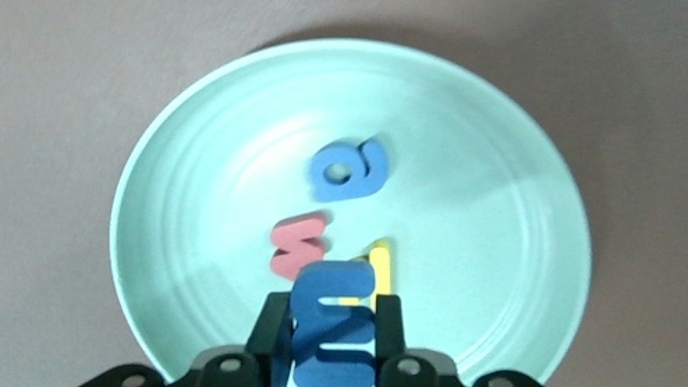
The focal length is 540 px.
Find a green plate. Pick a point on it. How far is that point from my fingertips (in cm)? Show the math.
Where the fingertips would meet: at (332, 340), depth ≈ 16.4 cm
Green plate: at (478, 208), depth ≈ 23.3 cm
Ahead = object depth − fingertip depth = 23.3 − 16.4 = 6.9 cm
Right of the fingertips ≈ 5.9 cm
Down from the fingertips ≈ -3.1 cm
Distance = √(ahead² + right² + down²) = √(6.9² + 5.9² + (-3.1)²) = 9.6 cm
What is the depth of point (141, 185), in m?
0.225
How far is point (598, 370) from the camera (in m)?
0.263
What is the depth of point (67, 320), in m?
0.273
